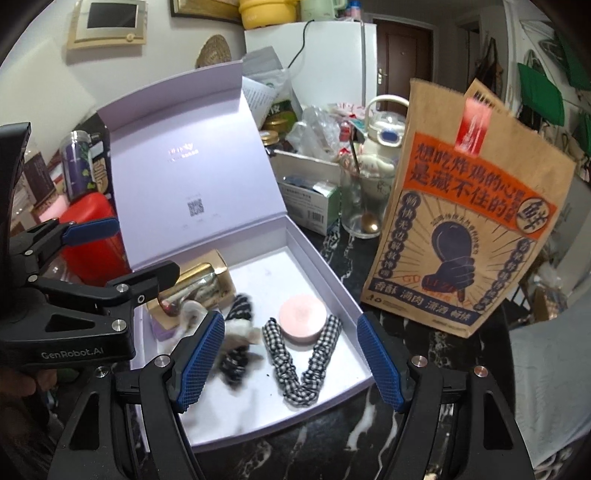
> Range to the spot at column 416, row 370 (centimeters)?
6.2
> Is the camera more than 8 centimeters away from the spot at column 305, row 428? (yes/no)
yes
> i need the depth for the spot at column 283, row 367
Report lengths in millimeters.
185
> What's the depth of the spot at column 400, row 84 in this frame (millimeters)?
2624
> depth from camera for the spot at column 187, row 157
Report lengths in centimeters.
26.9
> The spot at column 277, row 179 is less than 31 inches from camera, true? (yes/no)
yes
